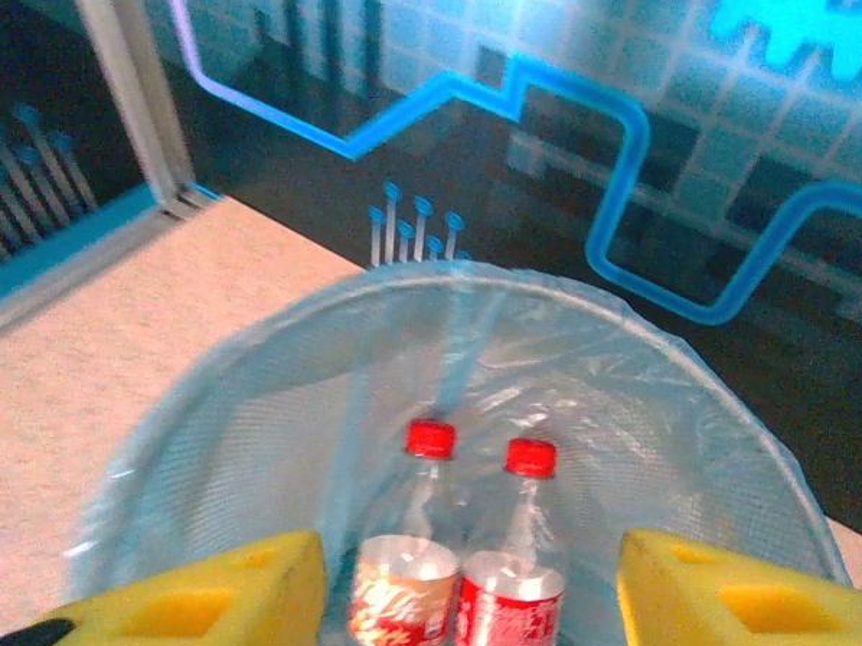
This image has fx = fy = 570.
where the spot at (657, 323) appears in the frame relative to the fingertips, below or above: Above.
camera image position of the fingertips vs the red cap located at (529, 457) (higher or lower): Lower.
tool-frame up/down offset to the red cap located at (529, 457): Down: 5.2 in.
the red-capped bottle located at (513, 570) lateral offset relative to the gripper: Right: 1.1 in.
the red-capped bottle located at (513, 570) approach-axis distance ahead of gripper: 6.6 in.
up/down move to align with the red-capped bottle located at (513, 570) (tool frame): Down: 7.3 in.
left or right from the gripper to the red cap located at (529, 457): Right.
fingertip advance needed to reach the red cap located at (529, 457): 8.0 in.
